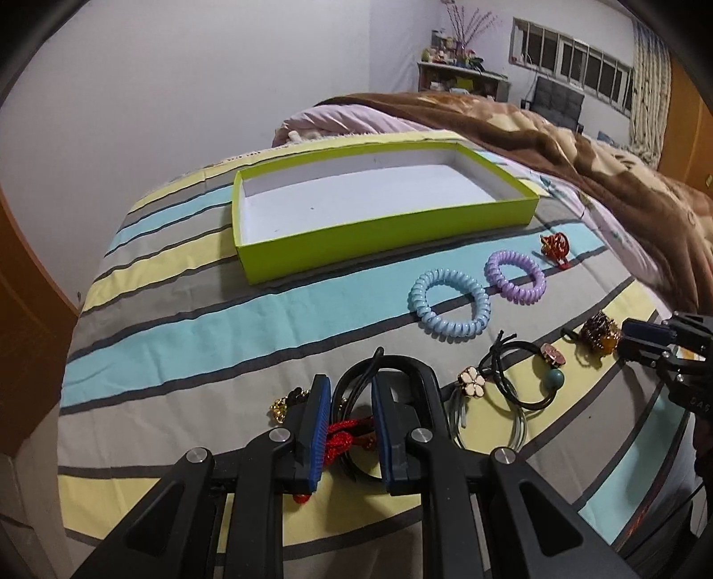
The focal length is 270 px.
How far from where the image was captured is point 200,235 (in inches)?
9.03

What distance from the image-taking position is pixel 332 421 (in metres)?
0.13

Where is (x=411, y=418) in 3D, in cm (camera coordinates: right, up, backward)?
(2.1, -3.8, -9.0)

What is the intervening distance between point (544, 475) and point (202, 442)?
0.607ft

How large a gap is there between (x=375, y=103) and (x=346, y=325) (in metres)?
0.67

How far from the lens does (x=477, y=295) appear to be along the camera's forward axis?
169 millimetres

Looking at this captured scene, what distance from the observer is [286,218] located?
0.23m

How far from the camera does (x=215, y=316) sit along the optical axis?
0.17m

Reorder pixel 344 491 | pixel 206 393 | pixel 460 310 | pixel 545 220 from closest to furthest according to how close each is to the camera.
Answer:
pixel 344 491 → pixel 206 393 → pixel 460 310 → pixel 545 220

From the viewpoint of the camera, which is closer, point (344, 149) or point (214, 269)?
point (214, 269)

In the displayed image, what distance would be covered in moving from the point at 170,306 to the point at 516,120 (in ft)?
3.14

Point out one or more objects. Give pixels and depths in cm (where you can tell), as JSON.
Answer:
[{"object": "red cord bracelet", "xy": [345, 438]}, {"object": "empty lime-green tray", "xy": [383, 236], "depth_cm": 18.9}, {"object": "black band", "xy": [402, 366]}]

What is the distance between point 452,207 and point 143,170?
3.984ft

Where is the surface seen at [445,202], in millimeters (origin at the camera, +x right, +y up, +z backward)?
(93, 109, -250)

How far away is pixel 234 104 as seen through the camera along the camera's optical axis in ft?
2.95

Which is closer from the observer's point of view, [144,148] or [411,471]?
[411,471]

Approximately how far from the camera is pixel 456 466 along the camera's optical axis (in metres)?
0.06

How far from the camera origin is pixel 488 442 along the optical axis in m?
0.12
